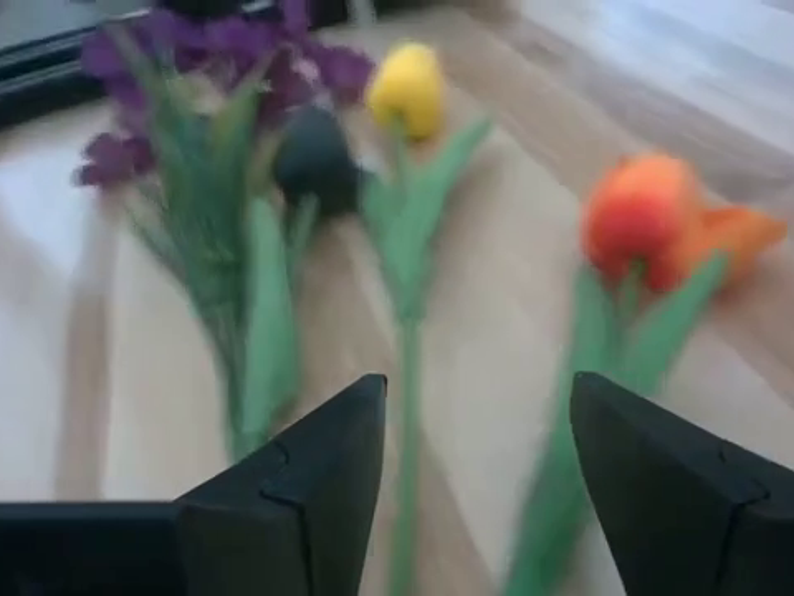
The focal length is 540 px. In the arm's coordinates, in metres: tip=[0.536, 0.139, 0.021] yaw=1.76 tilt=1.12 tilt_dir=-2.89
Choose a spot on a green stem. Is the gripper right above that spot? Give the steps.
Green stem: pixel (402, 548)
Going straight down, the gripper lands at: (490, 471)
Offset right in the image ≈ -0.023 m
Offset up in the image ≈ -0.018 m
Image right, in the arm's axes = (cos(yaw), sin(yaw)) = (cos(1.76), sin(1.76)) = (-0.188, 0.982)
Image up, in the arm's axes = (-sin(yaw), cos(yaw)) = (-0.982, -0.188)
Move = offset right · image right + offset up · image up = -0.023 · (-0.188, 0.982) + (-0.018) · (-0.982, -0.188) = (0.022, -0.019) m
Goal = tip + move = (0.536, 0.139) + (0.022, -0.019) = (0.558, 0.120) m
Distance to move = √(0.022² + (-0.019)²) = 0.029 m
Lined up (within 0.02 m)? 0.029 ≥ 0.02, so no
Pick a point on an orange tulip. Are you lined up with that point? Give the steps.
Orange tulip: pixel (649, 224)
Going straight down, the gripper lands at: (490, 471)
Offset right in the image ≈ 0.050 m
Offset up in the image ≈ 0.056 m
Image right, in the arm's axes = (cos(yaw), sin(yaw)) = (cos(1.76), sin(1.76)) = (-0.188, 0.982)
Image up, in the arm's axes = (-sin(yaw), cos(yaw)) = (-0.982, -0.188)
Move = offset right · image right + offset up · image up = 0.050 · (-0.188, 0.982) + 0.056 · (-0.982, -0.188) = (-0.064, 0.039) m
Goal = tip + move = (0.536, 0.139) + (-0.064, 0.039) = (0.472, 0.178) m
Distance to move = √((-0.064)² + 0.039²) = 0.075 m
Lined up (within 0.02 m)? 0.075 ≥ 0.02, so no
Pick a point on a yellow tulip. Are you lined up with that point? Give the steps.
Yellow tulip: pixel (406, 88)
Going straight down, the gripper lands at: (490, 471)
Offset right in the image ≈ -0.022 m
Offset up in the image ≈ 0.160 m
Image right, in the arm's axes = (cos(yaw), sin(yaw)) = (cos(1.76), sin(1.76)) = (-0.188, 0.982)
Image up, in the arm's axes = (-sin(yaw), cos(yaw)) = (-0.982, -0.188)
Move = offset right · image right + offset up · image up = -0.022 · (-0.188, 0.982) + 0.160 · (-0.982, -0.188) = (-0.153, -0.052) m
Goal = tip + move = (0.536, 0.139) + (-0.153, -0.052) = (0.383, 0.087) m
Distance to move = √((-0.153)² + (-0.052)²) = 0.162 m
Lined up (within 0.02 m)? 0.162 ≥ 0.02, so no
